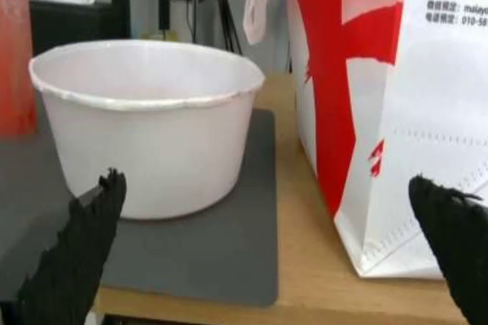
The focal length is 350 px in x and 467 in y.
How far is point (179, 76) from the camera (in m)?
0.472
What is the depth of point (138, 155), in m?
0.293
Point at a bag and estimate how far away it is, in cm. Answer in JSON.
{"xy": [441, 38], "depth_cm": 24.0}
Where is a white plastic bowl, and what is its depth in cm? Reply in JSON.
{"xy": [156, 111], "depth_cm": 27.6}
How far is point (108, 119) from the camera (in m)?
0.278
